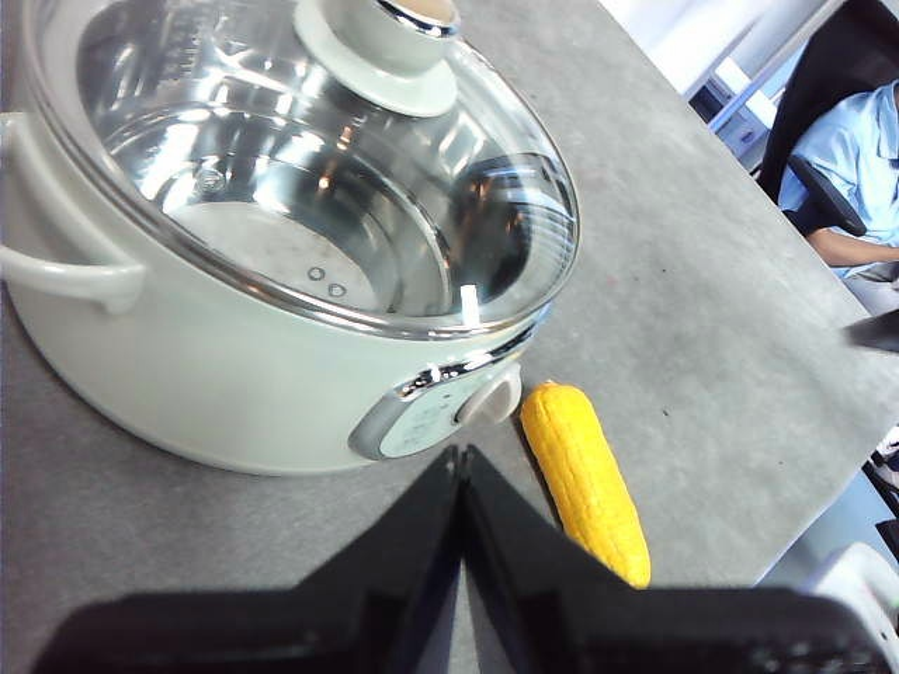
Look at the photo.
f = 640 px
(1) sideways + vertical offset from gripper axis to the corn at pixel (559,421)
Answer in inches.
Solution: Right by 2.4 in and down by 4.4 in
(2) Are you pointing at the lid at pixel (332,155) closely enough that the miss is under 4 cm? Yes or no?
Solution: No
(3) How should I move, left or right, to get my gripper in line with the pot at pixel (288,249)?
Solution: Left
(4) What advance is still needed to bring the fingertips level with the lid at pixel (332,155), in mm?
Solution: 288 mm
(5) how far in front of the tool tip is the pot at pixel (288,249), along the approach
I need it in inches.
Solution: 10.5 in
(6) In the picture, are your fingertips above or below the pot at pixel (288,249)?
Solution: Below
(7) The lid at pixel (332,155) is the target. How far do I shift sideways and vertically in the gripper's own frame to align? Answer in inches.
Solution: Left by 3.1 in and up by 1.6 in
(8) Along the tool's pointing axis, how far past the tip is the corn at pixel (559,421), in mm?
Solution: 232 mm
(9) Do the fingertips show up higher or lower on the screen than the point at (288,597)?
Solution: Higher
